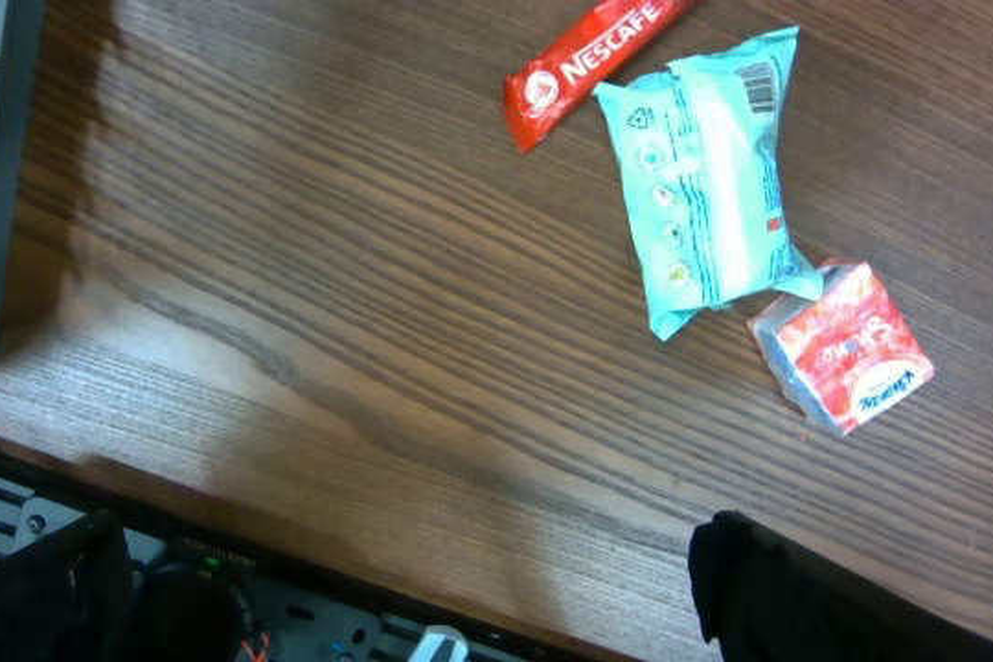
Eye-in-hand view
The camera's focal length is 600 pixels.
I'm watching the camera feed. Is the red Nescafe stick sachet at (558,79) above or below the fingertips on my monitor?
In the picture, the red Nescafe stick sachet at (558,79) is above the fingertips.
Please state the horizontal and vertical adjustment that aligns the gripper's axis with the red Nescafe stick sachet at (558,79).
Move 6.2 centimeters right and 5.6 centimeters up.
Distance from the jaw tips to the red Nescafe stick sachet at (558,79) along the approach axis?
Roughly 21.9 centimeters ahead of the tips.
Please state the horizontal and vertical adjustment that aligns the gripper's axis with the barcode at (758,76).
It's 14.1 centimeters right and 5.9 centimeters up in the gripper's frame.
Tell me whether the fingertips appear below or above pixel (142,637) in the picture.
The fingertips appear above pixel (142,637) in the picture.
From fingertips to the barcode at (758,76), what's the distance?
Estimated at 24.8 centimeters.
